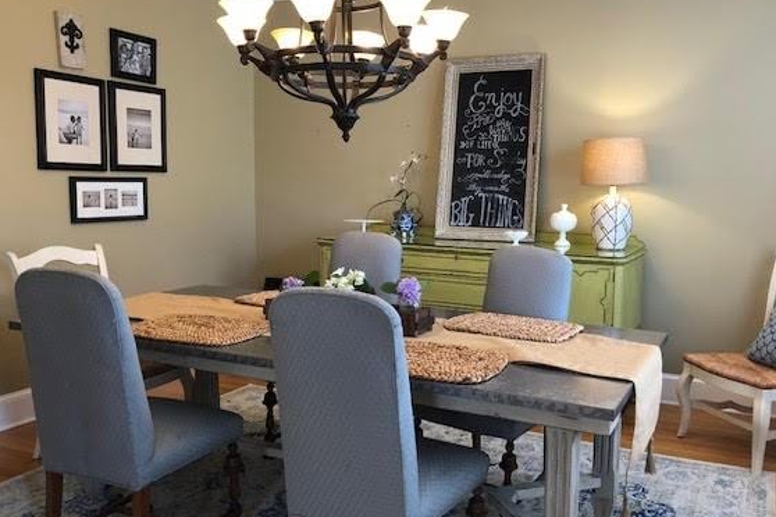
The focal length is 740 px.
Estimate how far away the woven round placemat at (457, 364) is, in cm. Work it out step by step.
Opposite edges: (405, 349), (509, 363)
Real size ≈ 31.6 cm
Size in the image = √((509 − 405)² + (363 − 349)²) = 105 px
Depth = focal length × real size / size in the image = 740 × 31.6 / 105 = 222.7 cm
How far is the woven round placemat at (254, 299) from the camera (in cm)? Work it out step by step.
Opposite edges: (234, 301), (279, 292)
Real size ≈ 19.9 cm
Size in the image = √((279 − 234)² + (301 − 292)²) = 46 px
Depth = focal length × real size / size in the image = 740 × 19.9 / 46 = 320.1 cm
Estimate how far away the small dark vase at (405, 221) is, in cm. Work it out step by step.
Opposite edges: (405, 203), (405, 244)
Real size ≈ 24.9 cm
Size in the image = 244 − 203 = 41 px
Depth = focal length × real size / size in the image = 740 × 24.9 / 41 = 449.4 cm
